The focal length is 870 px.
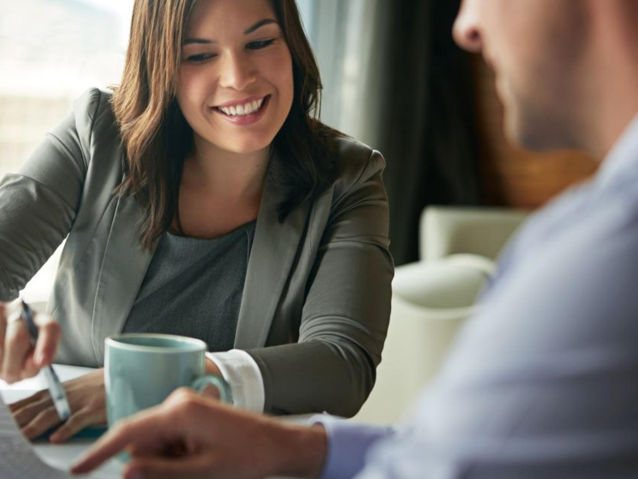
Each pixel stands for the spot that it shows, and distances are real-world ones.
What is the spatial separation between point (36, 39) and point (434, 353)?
163cm

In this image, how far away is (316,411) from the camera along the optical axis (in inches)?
45.1

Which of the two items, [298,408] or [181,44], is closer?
[298,408]

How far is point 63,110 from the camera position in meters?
3.07

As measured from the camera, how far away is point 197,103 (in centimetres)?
150

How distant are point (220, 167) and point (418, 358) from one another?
1.21 metres

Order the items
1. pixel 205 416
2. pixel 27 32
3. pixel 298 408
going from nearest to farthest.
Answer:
pixel 205 416
pixel 298 408
pixel 27 32

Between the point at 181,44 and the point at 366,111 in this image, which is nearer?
the point at 181,44

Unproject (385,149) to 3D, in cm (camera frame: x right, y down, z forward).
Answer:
(32, -43, 422)

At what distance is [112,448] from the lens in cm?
70

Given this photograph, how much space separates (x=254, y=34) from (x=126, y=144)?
0.98 feet

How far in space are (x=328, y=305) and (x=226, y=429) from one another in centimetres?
60

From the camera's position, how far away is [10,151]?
112 inches

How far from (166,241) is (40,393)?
1.87 feet

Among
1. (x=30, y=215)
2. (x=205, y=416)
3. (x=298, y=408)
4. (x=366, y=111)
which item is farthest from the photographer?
(x=366, y=111)

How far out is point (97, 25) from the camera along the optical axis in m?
3.03

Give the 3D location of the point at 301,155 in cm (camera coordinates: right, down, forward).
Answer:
(-3, -15, 155)

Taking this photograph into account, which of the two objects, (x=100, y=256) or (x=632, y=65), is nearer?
(x=632, y=65)

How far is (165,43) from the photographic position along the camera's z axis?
147 centimetres

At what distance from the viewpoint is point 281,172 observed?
1.56 metres

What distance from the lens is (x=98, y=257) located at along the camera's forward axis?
146 centimetres

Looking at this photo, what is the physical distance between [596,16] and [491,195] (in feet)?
14.3

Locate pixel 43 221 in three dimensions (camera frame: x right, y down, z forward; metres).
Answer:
(-0.46, -0.03, 1.42)
